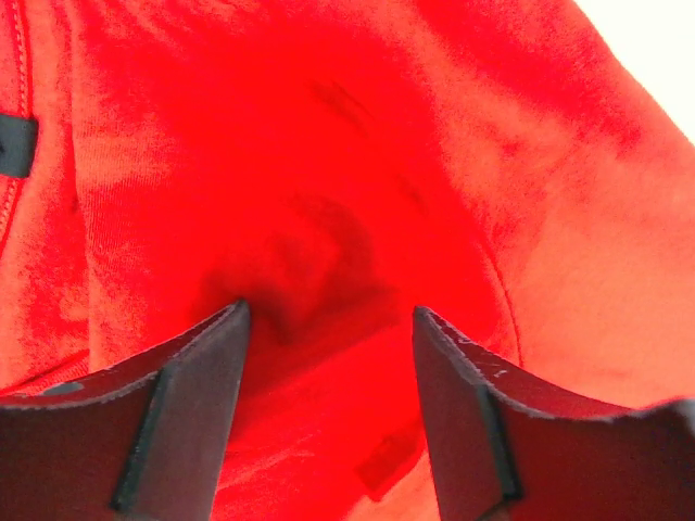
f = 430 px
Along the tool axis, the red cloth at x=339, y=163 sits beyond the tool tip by 1.2 inches.
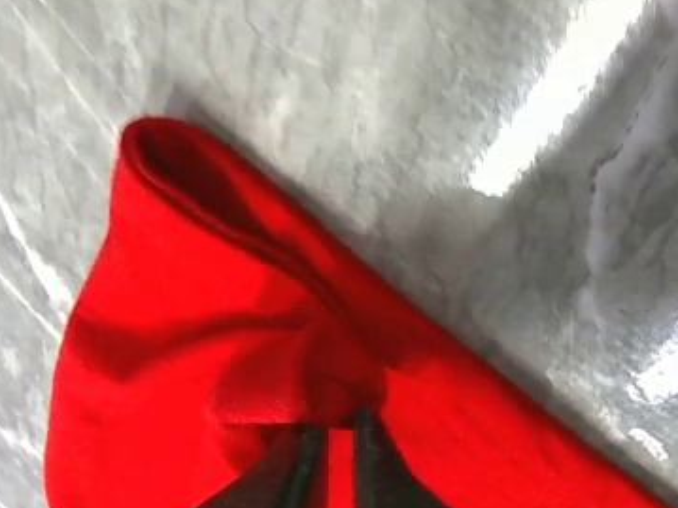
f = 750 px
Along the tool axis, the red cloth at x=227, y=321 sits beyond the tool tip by 1.4 inches.
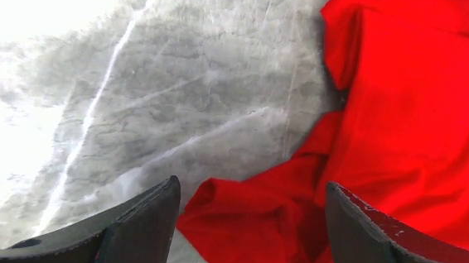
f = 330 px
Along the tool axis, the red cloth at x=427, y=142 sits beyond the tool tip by 1.7 inches.
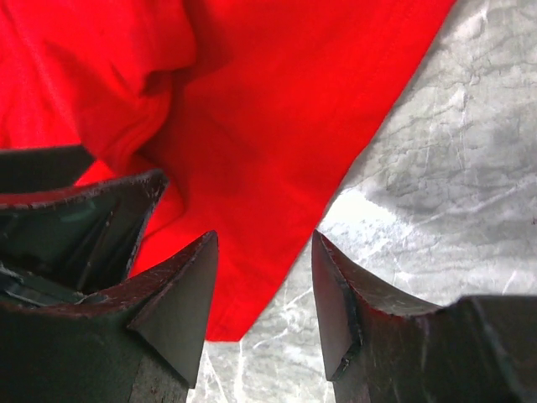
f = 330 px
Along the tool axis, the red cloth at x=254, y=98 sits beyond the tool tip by 3.1 inches.
